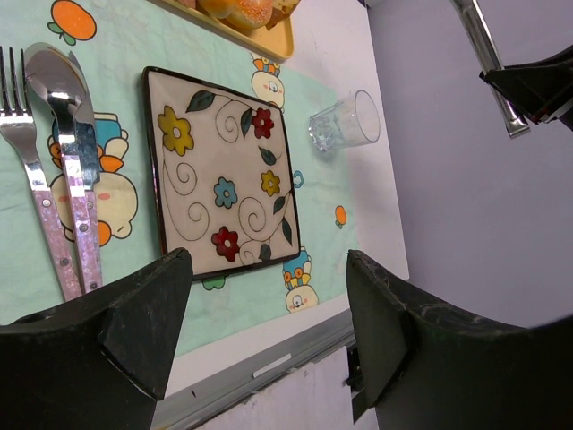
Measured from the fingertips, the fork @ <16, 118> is 23.6 cm away.
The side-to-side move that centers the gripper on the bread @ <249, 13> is 3.6 cm to the left.
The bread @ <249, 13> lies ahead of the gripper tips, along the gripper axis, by 39.4 cm.
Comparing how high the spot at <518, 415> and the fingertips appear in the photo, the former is lower.
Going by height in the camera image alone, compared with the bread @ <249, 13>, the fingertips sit lower.
